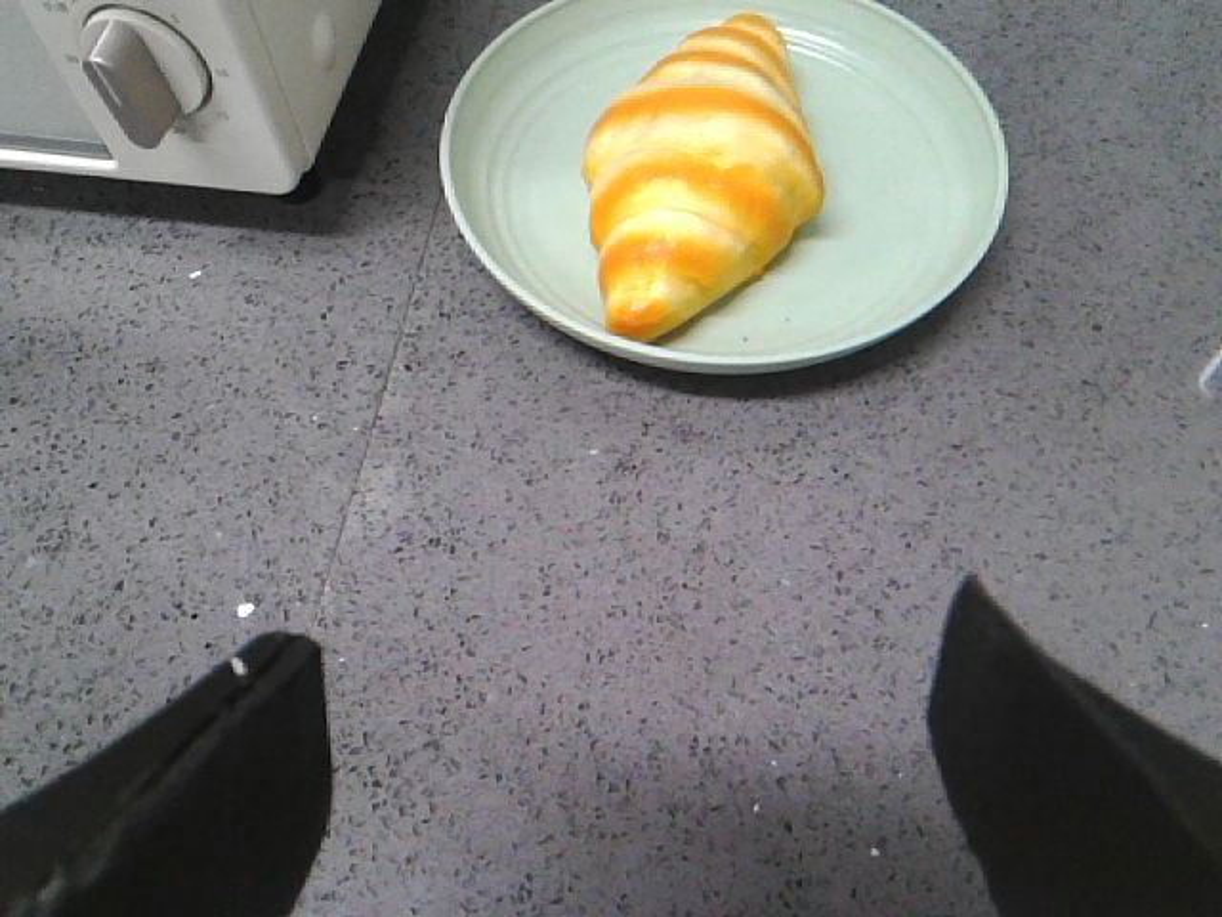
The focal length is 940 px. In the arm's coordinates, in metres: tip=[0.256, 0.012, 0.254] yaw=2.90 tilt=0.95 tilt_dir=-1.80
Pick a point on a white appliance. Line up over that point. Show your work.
White appliance: pixel (214, 94)
Going straight down, the gripper lands at: (643, 883)
Offset right in the picture ≈ -0.121 m
Offset up in the picture ≈ 0.207 m
Picture right, in the arm's axes = (cos(yaw), sin(yaw)) = (cos(2.90), sin(2.90)) = (-0.971, 0.239)
Picture up, in the arm's axes = (-sin(yaw), cos(yaw)) = (-0.239, -0.971)
Move = offset right × picture right + offset up × picture up = -0.121 × (-0.971, 0.239) + 0.207 × (-0.239, -0.971) = (0.068, -0.230) m
Goal = tip + move = (0.256, 0.012) + (0.068, -0.230) = (0.324, -0.218) m
Length of the move = √(0.068² + (-0.230)²) = 0.240 m
Lined up already (within 0.02 m)? 0.240 ≥ 0.02, so no
